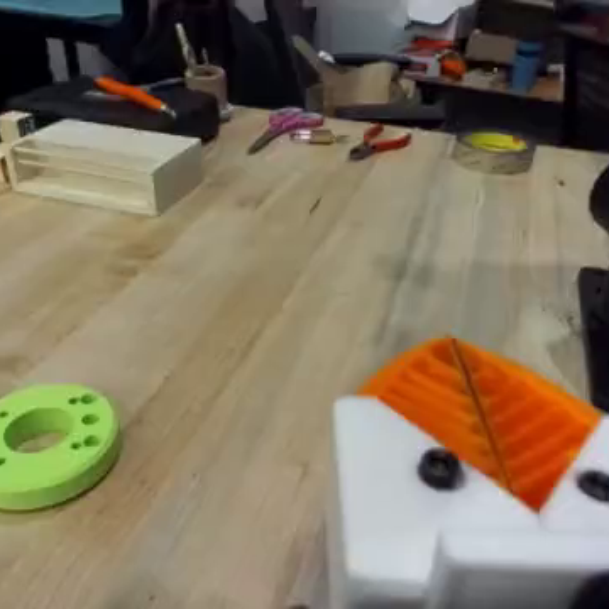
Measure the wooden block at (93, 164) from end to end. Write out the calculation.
Actual size: about 21.0 cm
Edge pixels: (9, 152), (200, 181)
Size in pixels = sqrt((200 - 9)^2 + (181 - 152)^2) = 193 px
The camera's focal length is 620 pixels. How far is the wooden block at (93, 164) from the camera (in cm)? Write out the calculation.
Distance = focal length * actual size / size in pixels = 620 * 21.0 / 193 = 67.5 cm
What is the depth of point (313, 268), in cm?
57.1
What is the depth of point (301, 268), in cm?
57.0
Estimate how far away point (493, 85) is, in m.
1.805
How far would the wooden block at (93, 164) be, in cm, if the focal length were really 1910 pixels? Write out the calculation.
Distance = focal length * actual size / size in pixels = 1910 * 21.0 / 193 = 207.8 cm
